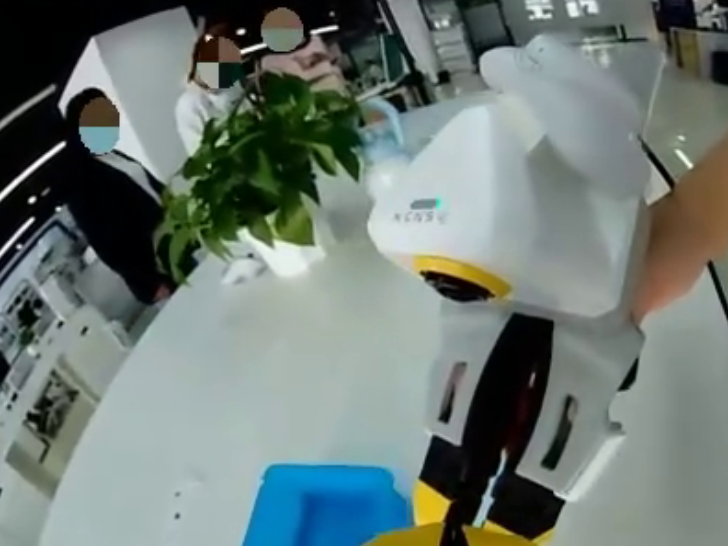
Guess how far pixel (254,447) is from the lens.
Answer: 413 millimeters
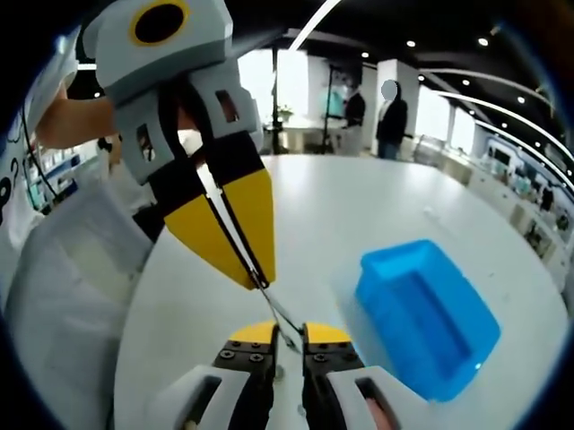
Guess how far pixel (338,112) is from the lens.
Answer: 1519 millimeters
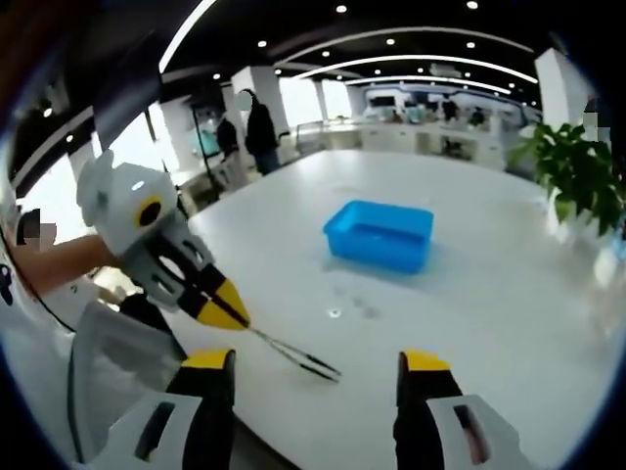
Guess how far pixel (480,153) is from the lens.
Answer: 1573 millimeters
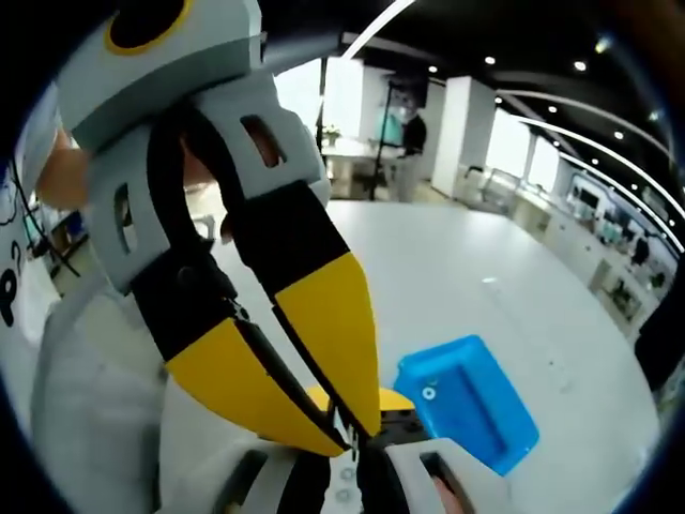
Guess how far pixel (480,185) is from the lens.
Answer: 2386 millimeters
